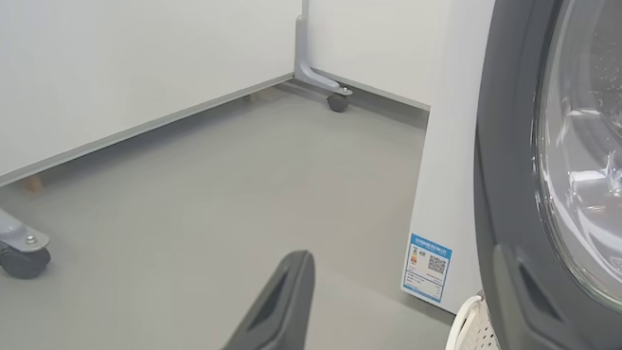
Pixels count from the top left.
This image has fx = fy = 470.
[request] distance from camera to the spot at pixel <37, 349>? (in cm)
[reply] roughly 63.8 centimetres
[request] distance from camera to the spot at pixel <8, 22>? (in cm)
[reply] roughly 76.1 centimetres
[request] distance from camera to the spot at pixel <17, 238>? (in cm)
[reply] roughly 74.2 centimetres
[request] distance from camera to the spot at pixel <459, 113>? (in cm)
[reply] roughly 53.5 centimetres
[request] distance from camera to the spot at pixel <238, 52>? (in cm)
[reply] roughly 112.6 centimetres
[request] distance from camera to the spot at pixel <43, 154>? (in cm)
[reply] roughly 86.6 centimetres
